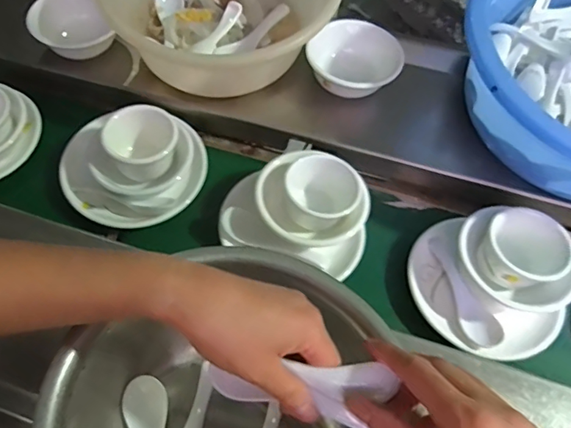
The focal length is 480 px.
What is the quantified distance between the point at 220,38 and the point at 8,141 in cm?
27.9

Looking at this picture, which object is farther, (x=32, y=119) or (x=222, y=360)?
(x=32, y=119)

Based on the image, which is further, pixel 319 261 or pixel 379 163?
pixel 379 163

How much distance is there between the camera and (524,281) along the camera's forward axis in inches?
20.04

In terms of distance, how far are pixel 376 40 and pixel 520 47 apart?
0.512 feet

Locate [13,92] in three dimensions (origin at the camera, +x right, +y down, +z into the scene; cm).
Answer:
(-32.1, -14.3, 53.4)

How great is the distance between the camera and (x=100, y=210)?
507 mm

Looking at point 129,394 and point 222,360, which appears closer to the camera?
point 222,360

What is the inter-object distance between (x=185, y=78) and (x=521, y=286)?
420 millimetres

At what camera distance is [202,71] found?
524 millimetres

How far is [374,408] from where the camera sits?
0.925ft

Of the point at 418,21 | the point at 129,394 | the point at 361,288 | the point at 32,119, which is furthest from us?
the point at 418,21

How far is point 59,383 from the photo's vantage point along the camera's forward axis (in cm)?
29.5

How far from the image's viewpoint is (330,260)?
1.686 ft

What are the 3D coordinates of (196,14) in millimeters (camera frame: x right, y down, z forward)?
(-114, -250, 604)

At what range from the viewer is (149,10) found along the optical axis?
60.4cm

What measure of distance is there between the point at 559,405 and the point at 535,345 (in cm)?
5.8

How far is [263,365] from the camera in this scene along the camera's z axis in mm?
272

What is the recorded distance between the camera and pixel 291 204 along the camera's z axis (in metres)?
0.511

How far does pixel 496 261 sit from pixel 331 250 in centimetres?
15.5

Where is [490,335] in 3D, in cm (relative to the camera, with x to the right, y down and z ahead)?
(19.1, 11.6, 47.9)

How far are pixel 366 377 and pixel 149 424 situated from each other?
182 millimetres

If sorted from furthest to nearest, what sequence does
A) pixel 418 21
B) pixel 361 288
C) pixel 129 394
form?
pixel 418 21
pixel 361 288
pixel 129 394
